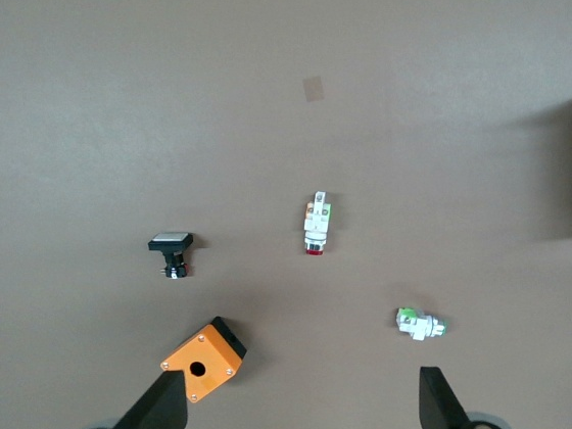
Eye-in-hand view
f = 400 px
If we only count the gripper's forward direction, how far is the orange block from the fingertips?
33.9 cm.
Sideways adjustment for the orange block?
Left by 14.7 cm.
